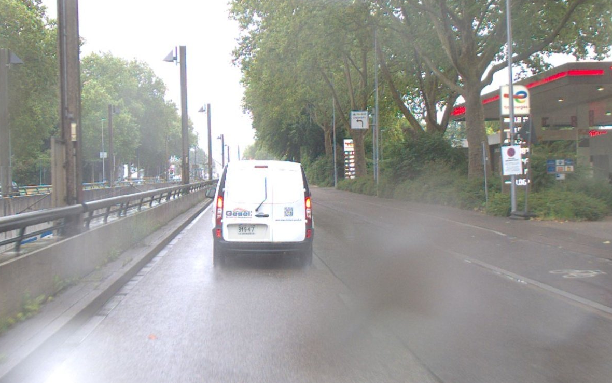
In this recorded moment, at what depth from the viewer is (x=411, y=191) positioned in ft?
136

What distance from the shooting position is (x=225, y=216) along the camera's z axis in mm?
13597

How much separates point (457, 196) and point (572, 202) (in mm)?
7752

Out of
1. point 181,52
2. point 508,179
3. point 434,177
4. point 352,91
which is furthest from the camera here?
point 352,91

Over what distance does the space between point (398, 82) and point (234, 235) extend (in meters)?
54.1

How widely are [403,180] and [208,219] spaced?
3395 cm

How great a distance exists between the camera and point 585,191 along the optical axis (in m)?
28.9

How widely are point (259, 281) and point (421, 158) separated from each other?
111 feet

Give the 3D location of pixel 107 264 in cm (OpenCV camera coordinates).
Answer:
(-306, 108, 1274)

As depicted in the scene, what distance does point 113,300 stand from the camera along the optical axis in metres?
10.6

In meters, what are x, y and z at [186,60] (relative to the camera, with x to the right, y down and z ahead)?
(-5.20, -5.41, 36.10)

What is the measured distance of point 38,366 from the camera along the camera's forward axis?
21.7ft

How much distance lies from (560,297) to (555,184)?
68.6 ft

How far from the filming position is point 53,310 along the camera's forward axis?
8.88 metres

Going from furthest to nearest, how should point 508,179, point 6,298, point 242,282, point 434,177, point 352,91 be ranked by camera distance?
1. point 352,91
2. point 434,177
3. point 508,179
4. point 242,282
5. point 6,298

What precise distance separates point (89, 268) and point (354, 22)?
124 feet

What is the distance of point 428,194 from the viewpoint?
123 feet

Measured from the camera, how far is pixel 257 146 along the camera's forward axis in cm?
1366

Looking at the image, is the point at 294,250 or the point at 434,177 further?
the point at 434,177

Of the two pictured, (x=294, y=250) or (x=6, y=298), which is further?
(x=294, y=250)

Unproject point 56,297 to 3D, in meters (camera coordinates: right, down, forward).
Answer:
(-2.91, 1.18, 9.65)

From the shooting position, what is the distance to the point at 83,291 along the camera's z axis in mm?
10404

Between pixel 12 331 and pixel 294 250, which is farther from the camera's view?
pixel 294 250
